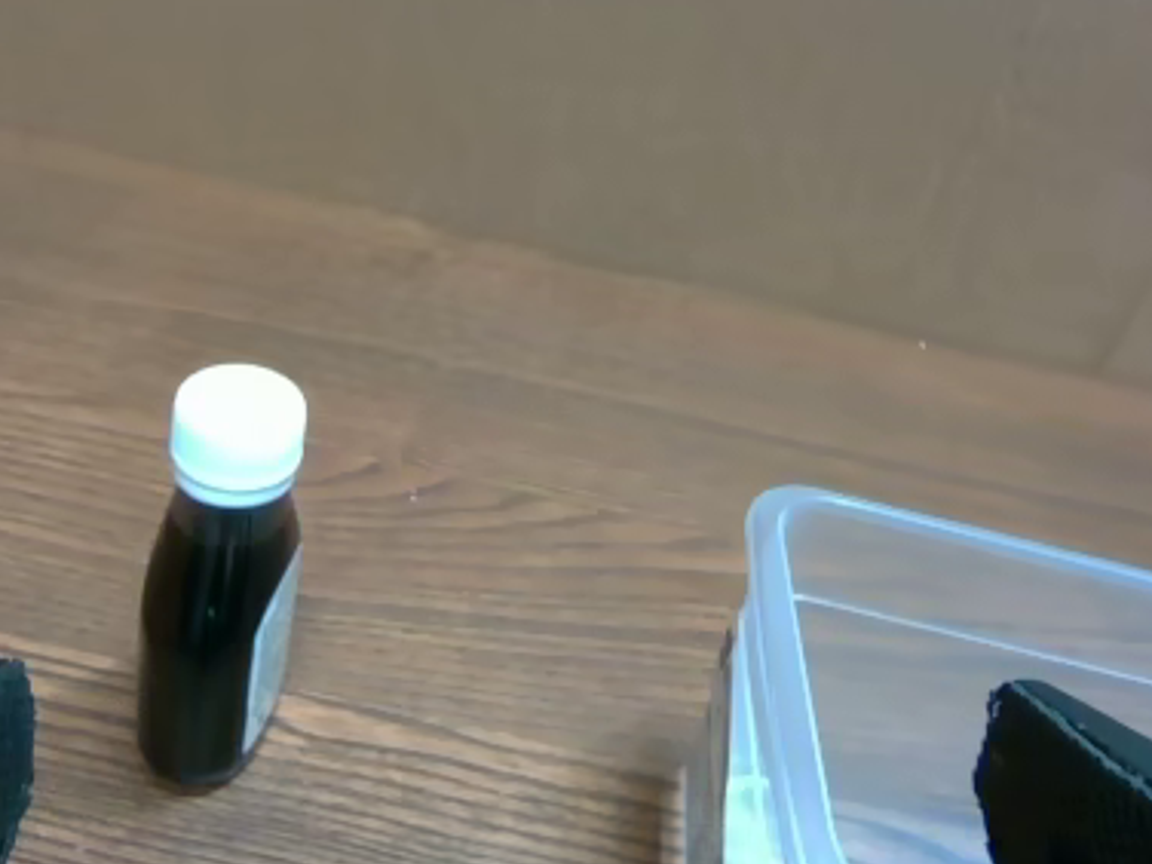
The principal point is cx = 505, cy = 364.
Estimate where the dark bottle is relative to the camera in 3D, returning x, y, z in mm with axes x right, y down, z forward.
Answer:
(-64, 48, 228)
